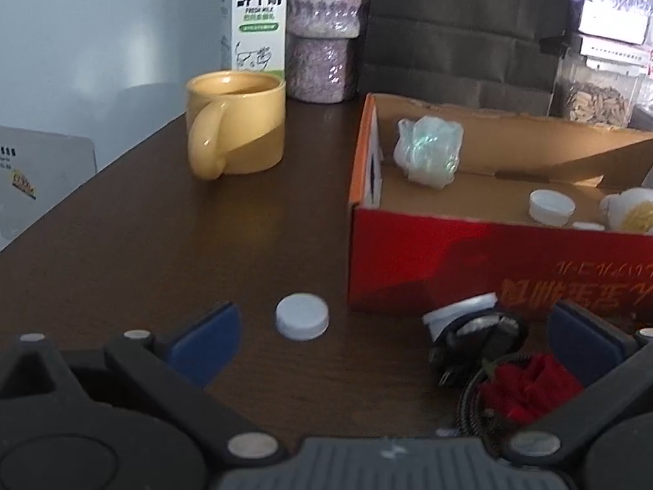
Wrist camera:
- If this photo were turned upside down, which would then appear lower in it: the plush toy or the cap at (302, 316)?
A. the cap
B. the plush toy
- B
- Reading across the image the way English is read, which one comes later, the cap at (302, 316) or the plush toy?
A. the cap
B. the plush toy
- B
- Would it be a mistake to say the cap at (302, 316) is bigger than the yellow mug?
A. no
B. yes
- B
- Which direction, right or left, is a sideways-moving arm going if it passes over the yellow mug before the plush toy?
A. left
B. right
- B
- Does the yellow mug miss out on being the more distant of it and the cap at (302, 316) from the lens?
A. no
B. yes
- A
- If a gripper is opened to exactly fit the yellow mug and then used on the cap at (302, 316), would the opening be too narrow or too wide?
A. too narrow
B. too wide
- B
